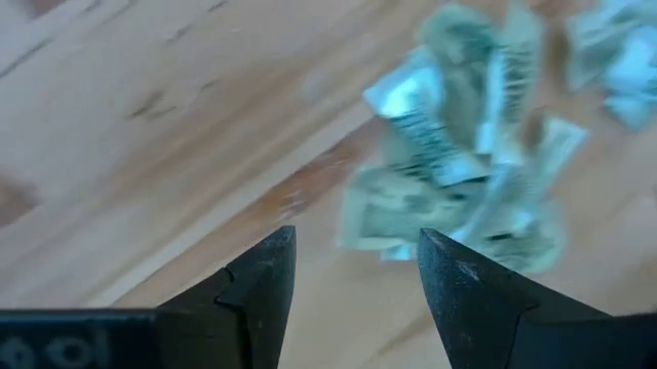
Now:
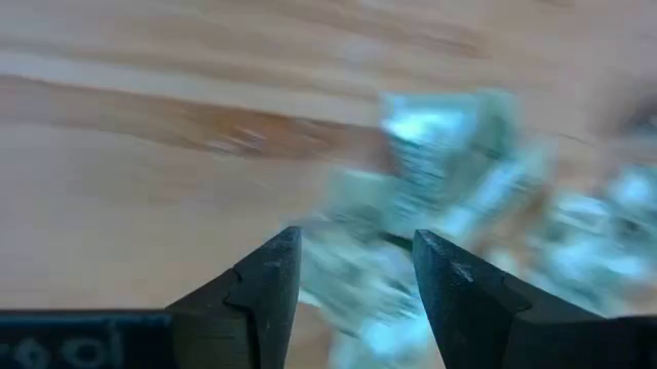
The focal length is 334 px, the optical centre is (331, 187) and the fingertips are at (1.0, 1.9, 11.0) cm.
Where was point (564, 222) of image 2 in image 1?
[589, 45]
